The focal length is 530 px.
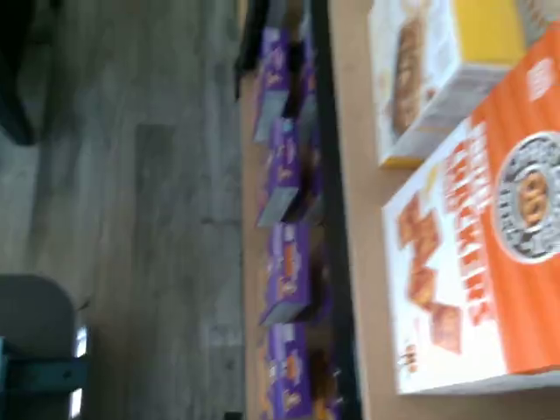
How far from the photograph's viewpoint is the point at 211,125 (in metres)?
1.256

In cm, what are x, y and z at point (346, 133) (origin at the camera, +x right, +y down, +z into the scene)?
(4.9, -7.1, 43.7)

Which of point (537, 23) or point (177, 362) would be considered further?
point (177, 362)

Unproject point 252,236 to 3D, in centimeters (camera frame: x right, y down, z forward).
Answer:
(-7.3, 3.6, 109.5)

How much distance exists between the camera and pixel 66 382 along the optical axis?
662 millimetres

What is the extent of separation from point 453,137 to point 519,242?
0.091m

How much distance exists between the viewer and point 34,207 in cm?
110.0

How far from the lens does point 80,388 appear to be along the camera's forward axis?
0.671 meters

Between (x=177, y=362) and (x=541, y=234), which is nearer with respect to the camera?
(x=541, y=234)

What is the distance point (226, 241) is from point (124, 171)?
274 mm

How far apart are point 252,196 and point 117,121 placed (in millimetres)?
369

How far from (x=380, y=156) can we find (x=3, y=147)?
98.9 centimetres

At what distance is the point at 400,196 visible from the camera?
1.252ft

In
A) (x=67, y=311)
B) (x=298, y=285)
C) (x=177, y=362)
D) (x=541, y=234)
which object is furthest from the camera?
(x=177, y=362)

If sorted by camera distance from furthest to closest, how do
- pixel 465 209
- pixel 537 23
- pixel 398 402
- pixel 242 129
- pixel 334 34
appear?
pixel 242 129 → pixel 334 34 → pixel 398 402 → pixel 537 23 → pixel 465 209

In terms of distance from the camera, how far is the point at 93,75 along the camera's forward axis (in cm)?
124.9

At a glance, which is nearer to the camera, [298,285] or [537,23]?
[537,23]

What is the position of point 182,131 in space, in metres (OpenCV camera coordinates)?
(-0.245, -0.205, 1.234)

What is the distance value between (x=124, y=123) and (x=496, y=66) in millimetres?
1041

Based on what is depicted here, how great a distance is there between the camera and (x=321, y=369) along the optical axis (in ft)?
3.056

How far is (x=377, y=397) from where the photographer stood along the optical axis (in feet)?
1.185

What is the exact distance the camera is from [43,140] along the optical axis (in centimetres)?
116.1

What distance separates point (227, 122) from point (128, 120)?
229 millimetres
